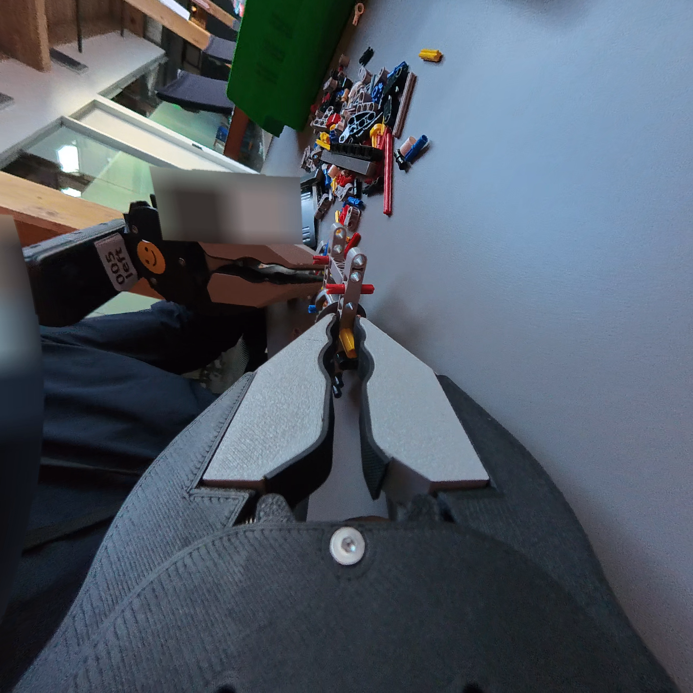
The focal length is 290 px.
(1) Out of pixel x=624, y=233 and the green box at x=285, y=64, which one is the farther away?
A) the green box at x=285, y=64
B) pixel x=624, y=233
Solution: A)
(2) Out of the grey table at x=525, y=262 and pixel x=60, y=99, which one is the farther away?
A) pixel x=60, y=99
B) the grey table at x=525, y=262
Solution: A)
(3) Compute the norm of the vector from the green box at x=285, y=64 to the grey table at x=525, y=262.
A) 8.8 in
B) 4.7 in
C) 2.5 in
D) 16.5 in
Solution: D)
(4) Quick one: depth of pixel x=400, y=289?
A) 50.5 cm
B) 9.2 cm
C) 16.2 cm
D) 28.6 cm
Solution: C)
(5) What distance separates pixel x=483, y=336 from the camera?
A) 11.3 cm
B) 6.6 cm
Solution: A)
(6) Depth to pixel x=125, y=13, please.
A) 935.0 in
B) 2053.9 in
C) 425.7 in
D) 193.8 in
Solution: D)
